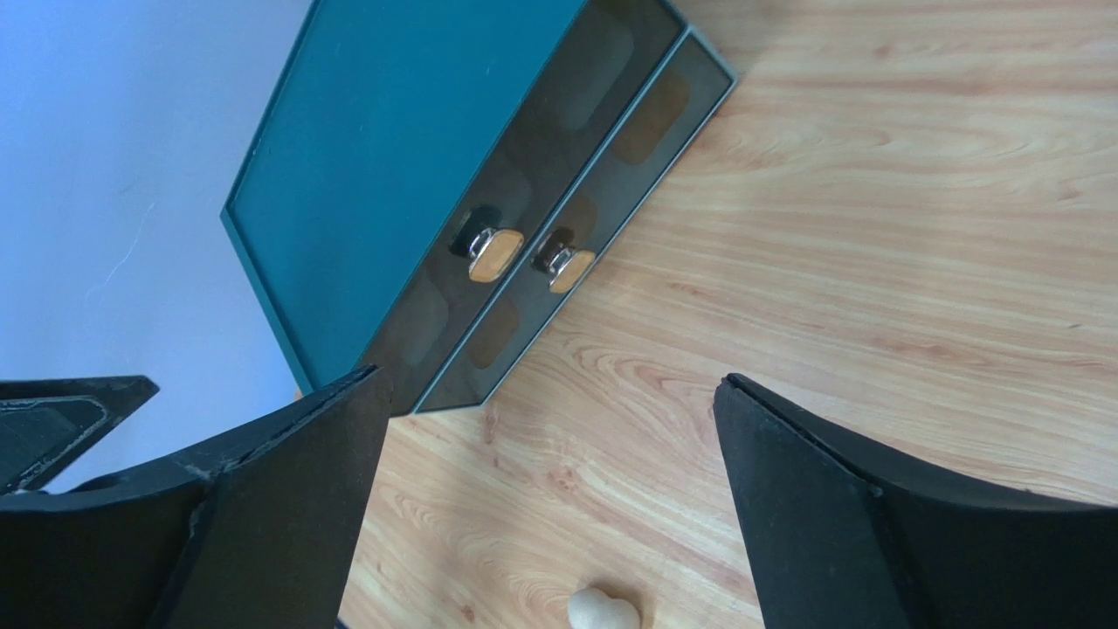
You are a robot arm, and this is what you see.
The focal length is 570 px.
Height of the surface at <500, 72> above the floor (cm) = 15.8
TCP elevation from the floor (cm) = 24.9
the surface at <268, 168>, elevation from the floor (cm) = 15.9
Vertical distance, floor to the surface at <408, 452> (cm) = 0.0
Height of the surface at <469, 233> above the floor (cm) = 13.7
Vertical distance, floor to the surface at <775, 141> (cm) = 0.0
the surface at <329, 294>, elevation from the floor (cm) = 15.9
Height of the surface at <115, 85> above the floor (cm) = 21.0
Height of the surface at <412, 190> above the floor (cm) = 15.9
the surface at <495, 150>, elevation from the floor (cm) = 15.5
